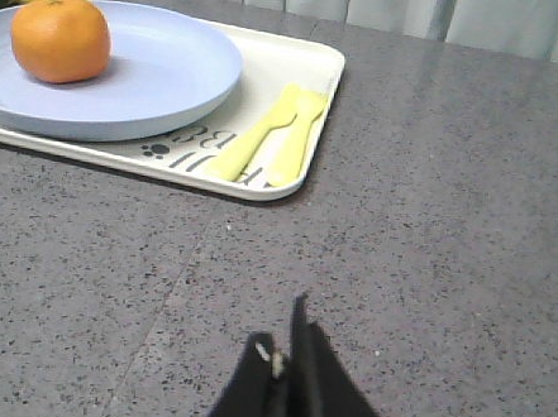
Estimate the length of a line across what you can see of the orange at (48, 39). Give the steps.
Physical size ~ 6.9 cm
Edges: (12, 39), (109, 39)
Size in the image = 109 - 12 = 97 px
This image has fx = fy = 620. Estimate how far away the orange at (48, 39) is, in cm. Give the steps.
Distance = focal length * physical size / size in the image = 620 * 6.9 / 97 = 44.1 cm
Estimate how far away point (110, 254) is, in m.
0.35
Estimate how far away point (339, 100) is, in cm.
54.2
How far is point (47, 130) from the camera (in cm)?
41.0
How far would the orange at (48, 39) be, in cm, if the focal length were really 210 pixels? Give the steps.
Distance = focal length * physical size / size in the image = 210 * 6.9 / 97 = 14.9 cm
